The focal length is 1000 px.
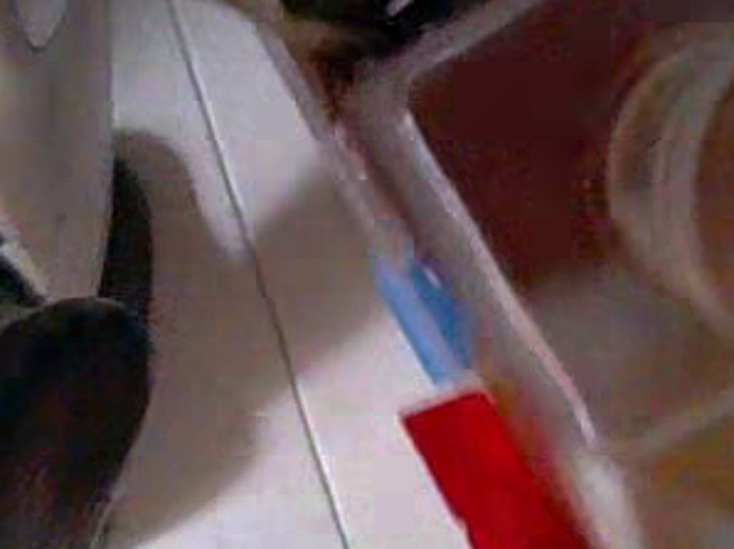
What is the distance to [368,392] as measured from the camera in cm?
54.0

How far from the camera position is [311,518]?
53.8 cm

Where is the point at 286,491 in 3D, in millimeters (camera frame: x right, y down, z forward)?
(-42, 115, 536)

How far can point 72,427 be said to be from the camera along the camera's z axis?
0.084 m

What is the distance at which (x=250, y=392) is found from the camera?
53.5 cm

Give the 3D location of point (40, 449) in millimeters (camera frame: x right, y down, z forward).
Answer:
(-25, 13, 76)

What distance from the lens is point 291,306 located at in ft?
1.761

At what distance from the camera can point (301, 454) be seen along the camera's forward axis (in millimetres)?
537

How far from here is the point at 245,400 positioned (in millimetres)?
534

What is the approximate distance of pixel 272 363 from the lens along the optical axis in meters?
0.536

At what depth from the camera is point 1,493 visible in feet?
0.227
